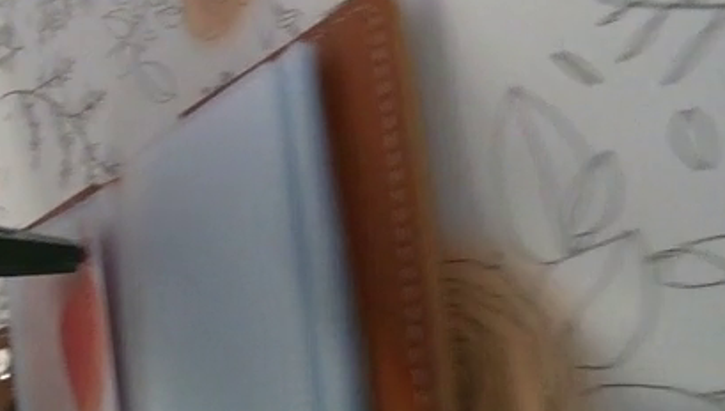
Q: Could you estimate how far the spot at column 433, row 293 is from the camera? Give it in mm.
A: 114
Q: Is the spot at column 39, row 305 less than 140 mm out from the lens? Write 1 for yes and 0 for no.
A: 0
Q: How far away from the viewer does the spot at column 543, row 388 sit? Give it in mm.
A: 106
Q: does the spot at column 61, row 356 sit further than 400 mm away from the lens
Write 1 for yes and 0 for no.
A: 0
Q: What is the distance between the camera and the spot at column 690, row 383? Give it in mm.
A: 94
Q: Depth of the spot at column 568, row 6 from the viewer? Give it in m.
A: 0.111
